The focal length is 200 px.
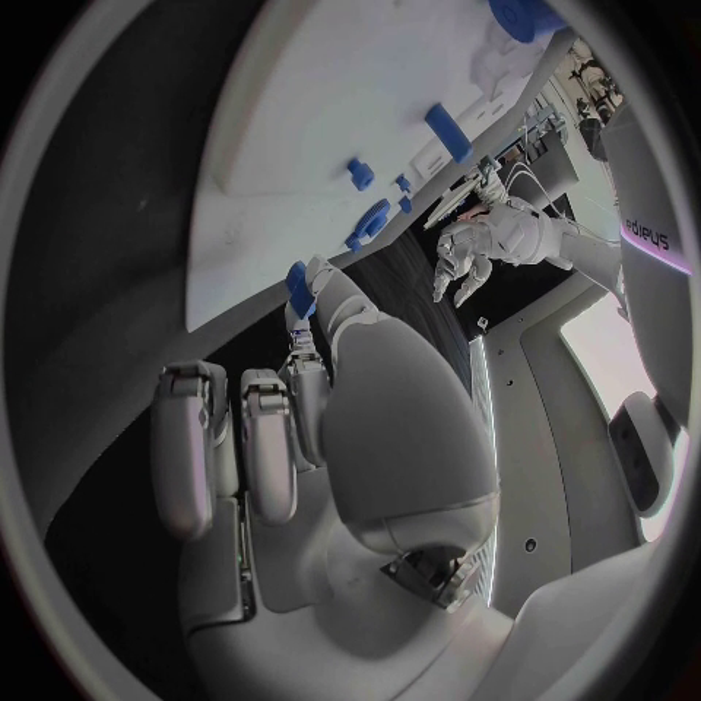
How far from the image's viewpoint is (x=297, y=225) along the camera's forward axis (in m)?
0.140

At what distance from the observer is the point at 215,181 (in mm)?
57

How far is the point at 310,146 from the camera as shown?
0.069 metres

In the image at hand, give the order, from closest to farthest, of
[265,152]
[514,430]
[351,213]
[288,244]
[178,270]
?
[265,152] < [178,270] < [288,244] < [351,213] < [514,430]

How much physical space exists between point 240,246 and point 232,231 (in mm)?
16

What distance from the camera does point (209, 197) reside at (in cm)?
6.3

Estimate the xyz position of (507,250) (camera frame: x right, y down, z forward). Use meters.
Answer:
(0.294, -0.144, 0.266)

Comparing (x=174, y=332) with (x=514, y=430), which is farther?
(x=514, y=430)

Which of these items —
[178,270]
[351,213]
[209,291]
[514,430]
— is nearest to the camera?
[178,270]

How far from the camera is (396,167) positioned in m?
0.158

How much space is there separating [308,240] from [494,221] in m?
0.350

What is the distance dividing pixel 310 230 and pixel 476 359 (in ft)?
10.033

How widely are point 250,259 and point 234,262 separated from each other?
1.5 centimetres

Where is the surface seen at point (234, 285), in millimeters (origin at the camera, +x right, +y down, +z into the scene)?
(-88, -42, 141)

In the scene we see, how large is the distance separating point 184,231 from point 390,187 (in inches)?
8.49

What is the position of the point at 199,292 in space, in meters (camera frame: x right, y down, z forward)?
(-0.097, -0.031, 0.109)

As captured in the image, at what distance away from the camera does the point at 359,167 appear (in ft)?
0.317

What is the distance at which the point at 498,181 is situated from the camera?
1.048 m

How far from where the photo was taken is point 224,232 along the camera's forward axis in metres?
0.087

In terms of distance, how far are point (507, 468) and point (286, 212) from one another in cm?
201.4

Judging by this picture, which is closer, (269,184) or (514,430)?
(269,184)

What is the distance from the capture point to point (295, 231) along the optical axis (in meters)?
0.146

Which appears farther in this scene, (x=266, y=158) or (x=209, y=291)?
(x=209, y=291)
